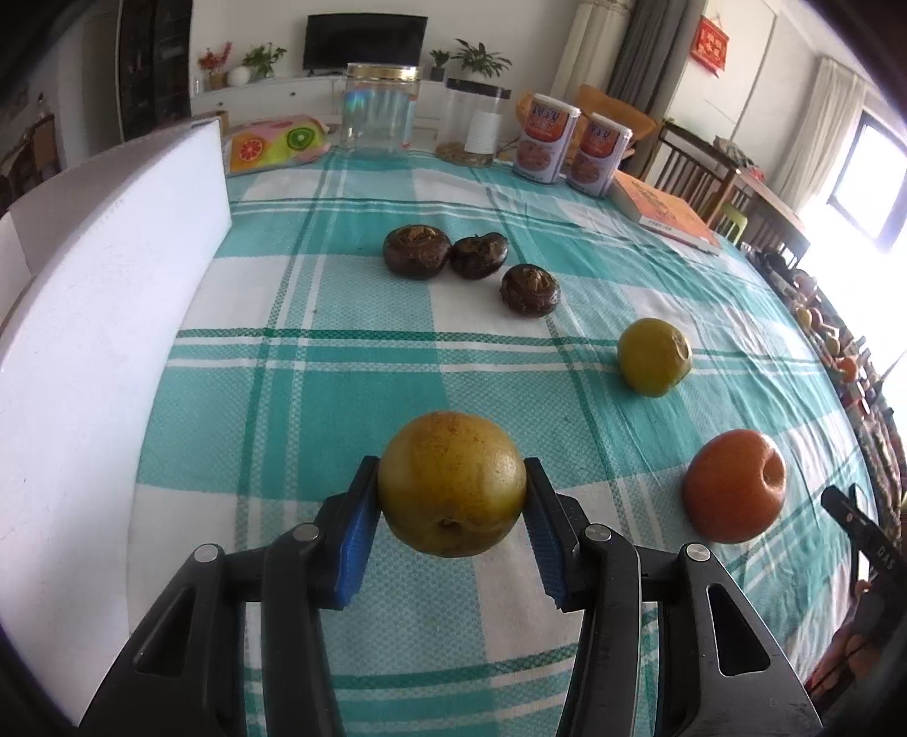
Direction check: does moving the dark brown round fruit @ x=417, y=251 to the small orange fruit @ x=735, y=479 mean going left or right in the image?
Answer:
Right
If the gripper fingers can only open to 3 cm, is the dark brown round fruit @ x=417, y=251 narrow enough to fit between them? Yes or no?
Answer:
No
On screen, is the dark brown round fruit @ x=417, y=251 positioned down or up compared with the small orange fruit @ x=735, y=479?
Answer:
Up
